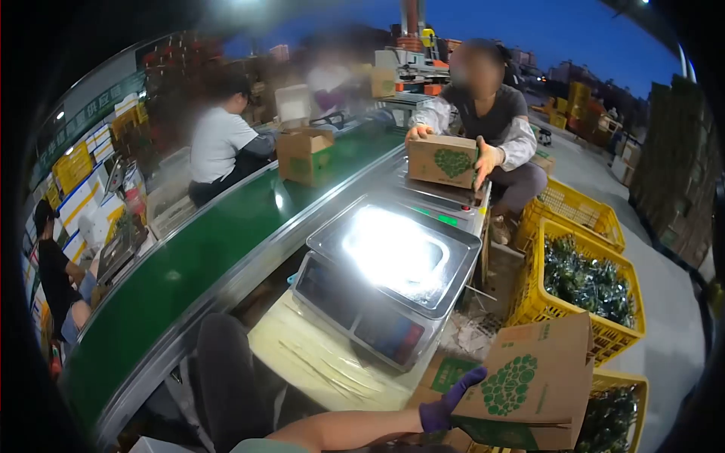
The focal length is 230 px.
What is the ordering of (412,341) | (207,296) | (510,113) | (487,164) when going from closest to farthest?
(412,341) → (207,296) → (487,164) → (510,113)

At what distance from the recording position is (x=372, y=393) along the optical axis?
0.350 metres

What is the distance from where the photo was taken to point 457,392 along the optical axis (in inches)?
11.19

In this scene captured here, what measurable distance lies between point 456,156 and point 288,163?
0.586 meters

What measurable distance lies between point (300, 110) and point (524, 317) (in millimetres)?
2501

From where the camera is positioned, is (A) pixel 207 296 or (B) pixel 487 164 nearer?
(A) pixel 207 296

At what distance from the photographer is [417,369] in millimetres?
368

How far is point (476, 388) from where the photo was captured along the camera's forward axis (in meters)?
0.269

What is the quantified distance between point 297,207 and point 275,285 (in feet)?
1.166

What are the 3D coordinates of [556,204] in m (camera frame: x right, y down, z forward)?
(1.114, -0.168, 1.120)

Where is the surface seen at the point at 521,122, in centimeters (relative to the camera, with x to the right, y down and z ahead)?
(60.1, -45.3, 74.9)

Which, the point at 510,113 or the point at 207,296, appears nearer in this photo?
the point at 207,296

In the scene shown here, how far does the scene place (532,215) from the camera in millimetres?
901

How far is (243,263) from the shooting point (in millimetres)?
518

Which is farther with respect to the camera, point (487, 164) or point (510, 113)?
point (510, 113)

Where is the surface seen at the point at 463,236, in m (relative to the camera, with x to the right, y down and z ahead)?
(0.197, 0.011, 0.507)

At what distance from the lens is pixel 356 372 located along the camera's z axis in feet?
1.260

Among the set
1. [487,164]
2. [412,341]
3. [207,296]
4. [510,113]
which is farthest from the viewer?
[510,113]

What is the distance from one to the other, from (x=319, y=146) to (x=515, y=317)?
914mm

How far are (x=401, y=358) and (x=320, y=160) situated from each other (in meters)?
0.677

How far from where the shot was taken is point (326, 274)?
0.479 metres

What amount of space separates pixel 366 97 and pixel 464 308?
1252 mm

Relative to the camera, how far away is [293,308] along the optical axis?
1.608ft
